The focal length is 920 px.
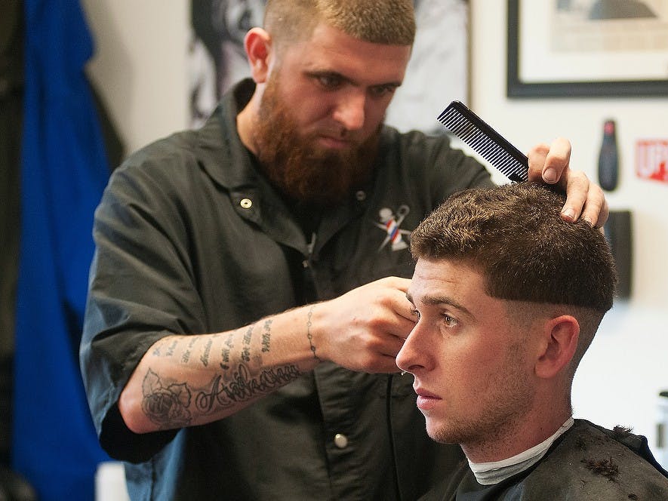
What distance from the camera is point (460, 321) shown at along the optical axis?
138 centimetres

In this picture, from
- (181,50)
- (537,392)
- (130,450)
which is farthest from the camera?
(181,50)

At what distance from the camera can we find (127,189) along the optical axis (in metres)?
1.78

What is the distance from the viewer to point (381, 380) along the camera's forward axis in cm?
181

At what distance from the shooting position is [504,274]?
1.36 meters

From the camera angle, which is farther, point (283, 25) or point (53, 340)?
point (53, 340)

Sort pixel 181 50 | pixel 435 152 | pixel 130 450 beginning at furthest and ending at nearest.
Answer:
pixel 181 50
pixel 435 152
pixel 130 450

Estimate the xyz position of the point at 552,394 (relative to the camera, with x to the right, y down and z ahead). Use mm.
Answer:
(339, 223, 1433)

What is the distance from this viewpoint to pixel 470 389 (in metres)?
1.38

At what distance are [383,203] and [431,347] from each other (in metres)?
0.61

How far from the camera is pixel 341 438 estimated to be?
177 centimetres

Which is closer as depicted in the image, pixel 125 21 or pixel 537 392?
pixel 537 392

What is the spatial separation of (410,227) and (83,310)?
1.73 m

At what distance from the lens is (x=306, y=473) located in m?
1.75

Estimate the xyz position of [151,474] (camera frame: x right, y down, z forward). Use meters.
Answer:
(-0.36, 0.44, 1.83)

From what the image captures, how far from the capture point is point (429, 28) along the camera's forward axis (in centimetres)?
307

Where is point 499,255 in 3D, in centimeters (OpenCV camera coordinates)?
(24, 1, 137)

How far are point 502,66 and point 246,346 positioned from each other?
1.81 m

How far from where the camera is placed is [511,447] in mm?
1440

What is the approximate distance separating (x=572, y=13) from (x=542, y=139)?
1.34 ft

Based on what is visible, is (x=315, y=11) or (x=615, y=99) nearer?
(x=315, y=11)

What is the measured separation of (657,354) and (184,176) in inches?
68.2

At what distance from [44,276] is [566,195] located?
2.24 metres
